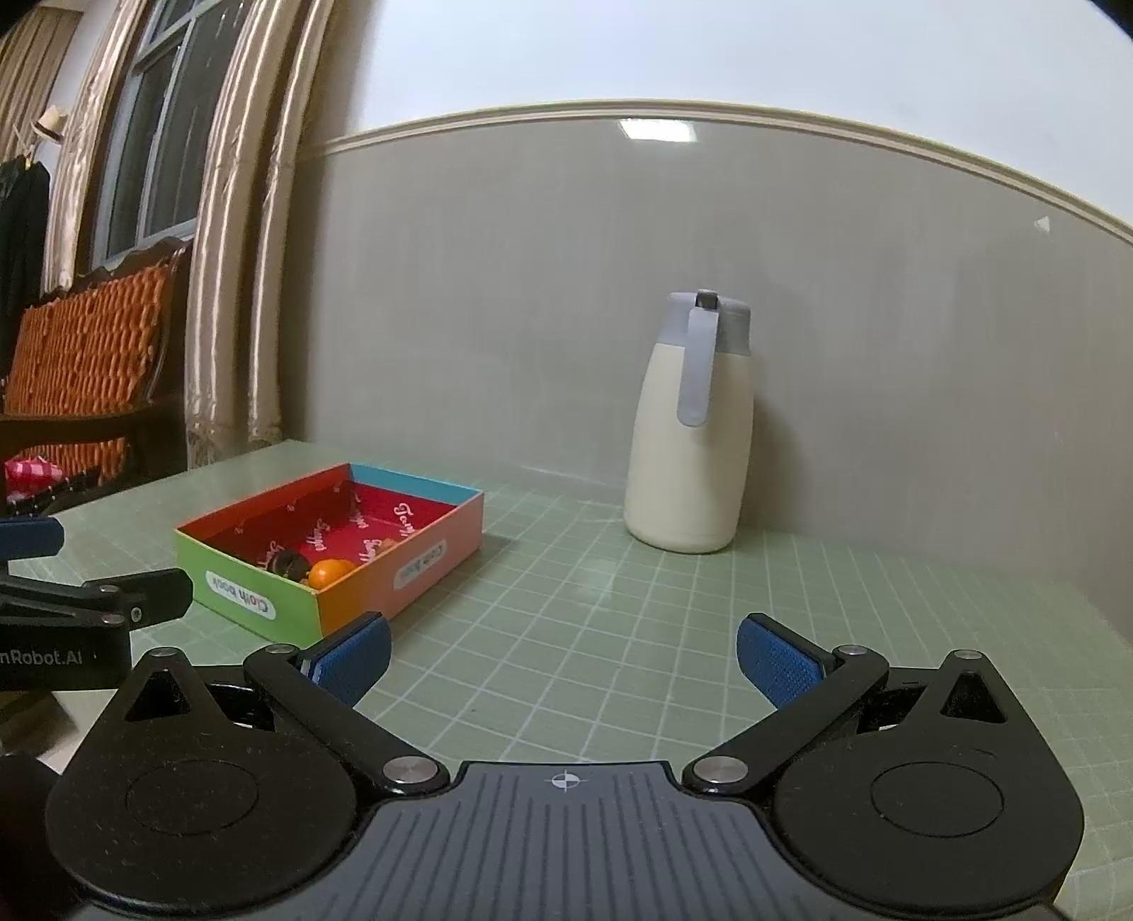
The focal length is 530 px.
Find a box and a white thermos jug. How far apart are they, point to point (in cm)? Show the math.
Box: at (336, 513), depth: about 51.8 cm
White thermos jug: at (690, 449), depth: about 50.4 cm
Offset across the image: about 36.7 cm
Depth offset = 51.8 - 50.4 = 1.4 cm
Distance = sqrt(offset across the image^2 + depth offset^2) = sqrt(36.7^2 + 1.4^2) = 36.7 cm
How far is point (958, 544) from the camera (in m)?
0.562
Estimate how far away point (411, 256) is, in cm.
73.2
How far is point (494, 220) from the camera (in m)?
0.678
